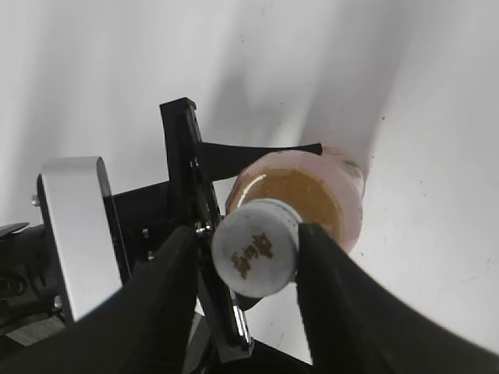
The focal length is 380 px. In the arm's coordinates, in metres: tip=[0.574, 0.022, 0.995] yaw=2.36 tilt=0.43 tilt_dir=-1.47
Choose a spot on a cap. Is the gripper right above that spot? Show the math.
Cap: at (255, 247)
Spot straight below the gripper: (247, 252)
Gap right in the picture ≈ 0.002 m
Gap up in the picture ≈ 0.002 m
Picture right, in the arm's axes = (cos(yaw), sin(yaw)) = (cos(2.36), sin(2.36)) = (-0.710, 0.704)
Picture up, in the arm's axes = (-sin(yaw), cos(yaw)) = (-0.704, -0.710)
Move = gap right × picture right + gap up × picture up = 0.002 × (-0.710, 0.704) + 0.002 × (-0.704, -0.710) = (-0.003, 0.000) m
New position = tip + move = (0.574, 0.022) + (-0.003, 0.000) = (0.571, 0.022) m
Distance to move = √((-0.003)² + 0.000²) = 0.003 m
Lined up (within 0.02 m)? 0.003 < 0.02, so yes
